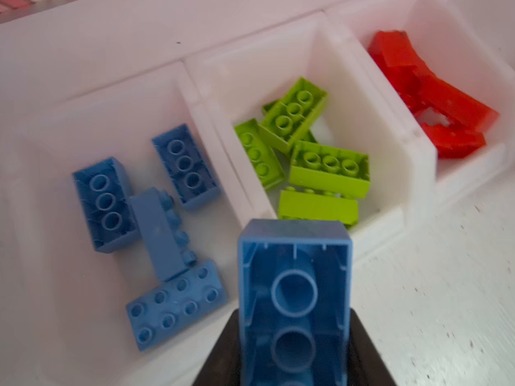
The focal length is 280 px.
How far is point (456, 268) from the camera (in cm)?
25.0
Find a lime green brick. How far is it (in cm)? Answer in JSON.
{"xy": [262, 157], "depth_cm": 24.9}
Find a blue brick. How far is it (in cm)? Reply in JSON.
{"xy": [192, 176], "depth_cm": 22.7}
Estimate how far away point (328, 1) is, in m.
0.352
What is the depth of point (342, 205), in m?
0.221
